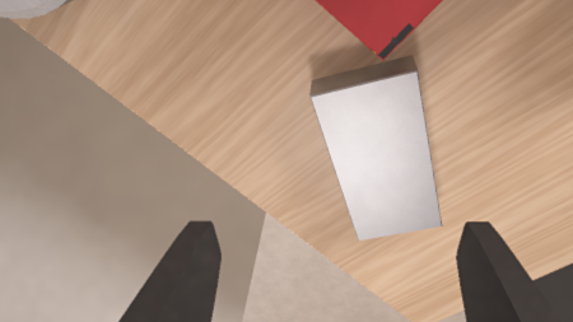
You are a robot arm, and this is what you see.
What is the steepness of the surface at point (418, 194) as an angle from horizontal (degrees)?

0 degrees

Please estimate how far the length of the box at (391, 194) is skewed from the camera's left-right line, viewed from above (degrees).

71 degrees

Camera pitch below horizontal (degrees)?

54 degrees

